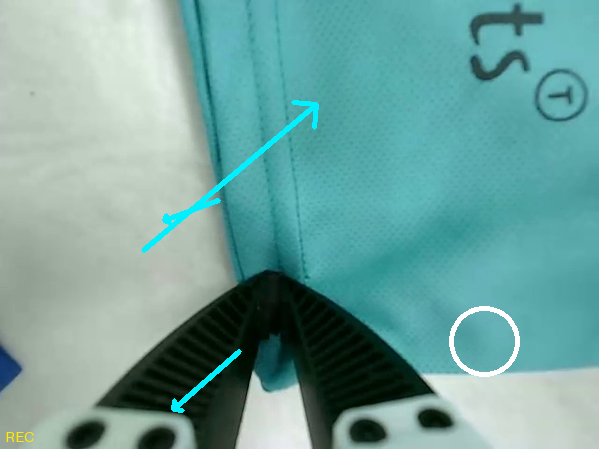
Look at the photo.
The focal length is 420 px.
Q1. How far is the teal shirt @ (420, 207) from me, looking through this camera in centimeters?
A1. From the lens, the teal shirt @ (420, 207) is about 11.7cm away.

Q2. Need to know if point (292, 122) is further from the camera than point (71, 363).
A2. No.

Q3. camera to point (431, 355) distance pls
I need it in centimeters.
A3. The distance between the lens and point (431, 355) is 12.8cm.

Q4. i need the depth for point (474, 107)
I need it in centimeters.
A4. Relative to the camera, point (474, 107) sits at a depth of 11.3cm.

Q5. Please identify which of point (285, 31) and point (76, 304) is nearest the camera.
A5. When point (285, 31) and point (76, 304) are compared by distance to the camera, the closer is point (285, 31).

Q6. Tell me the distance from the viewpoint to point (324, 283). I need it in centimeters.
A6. By my estimate, point (324, 283) is 12.3cm from the camera.

